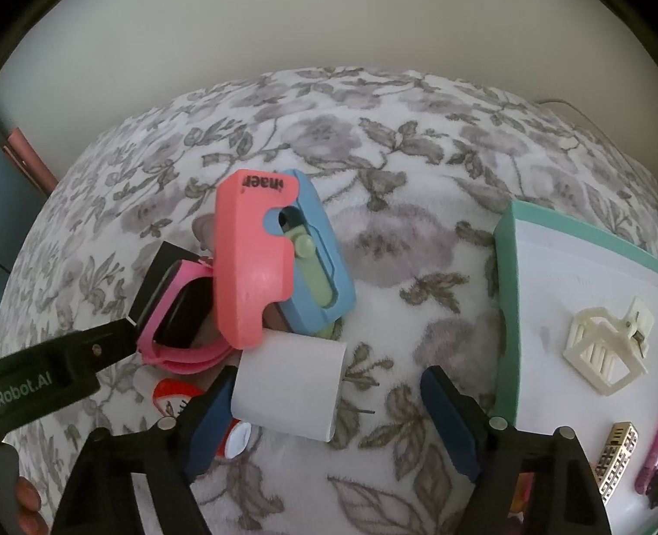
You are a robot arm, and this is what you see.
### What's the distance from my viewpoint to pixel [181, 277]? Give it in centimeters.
10.5 cm.

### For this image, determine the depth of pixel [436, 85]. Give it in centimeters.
25.0 cm.

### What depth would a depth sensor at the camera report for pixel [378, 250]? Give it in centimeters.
14.8 cm.

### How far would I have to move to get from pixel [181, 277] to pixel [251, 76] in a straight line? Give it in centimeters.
40.2 cm.

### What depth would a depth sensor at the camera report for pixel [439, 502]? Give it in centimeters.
8.0 cm.

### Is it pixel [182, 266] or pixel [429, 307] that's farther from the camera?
Pixel [429, 307].

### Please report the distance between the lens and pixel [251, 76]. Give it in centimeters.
34.1 cm.

